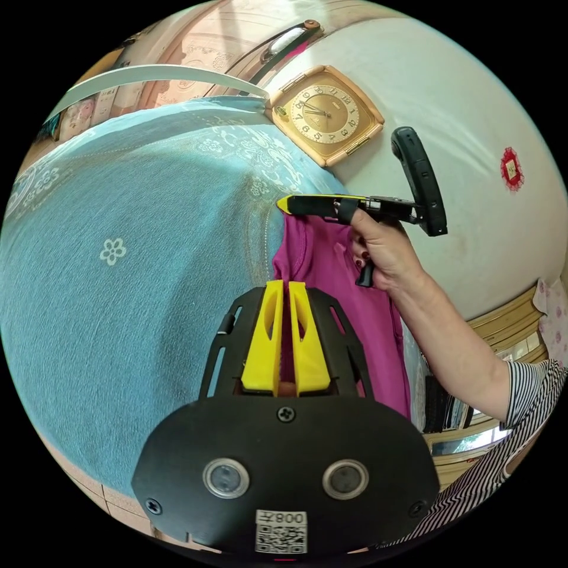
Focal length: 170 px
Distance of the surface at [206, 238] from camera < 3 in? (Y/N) N.
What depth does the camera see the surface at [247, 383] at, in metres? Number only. 0.062
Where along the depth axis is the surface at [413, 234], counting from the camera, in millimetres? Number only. 789
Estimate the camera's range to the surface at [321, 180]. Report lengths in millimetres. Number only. 505
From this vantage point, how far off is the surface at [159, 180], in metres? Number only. 0.134
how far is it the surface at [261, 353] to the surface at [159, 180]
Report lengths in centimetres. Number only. 21.7
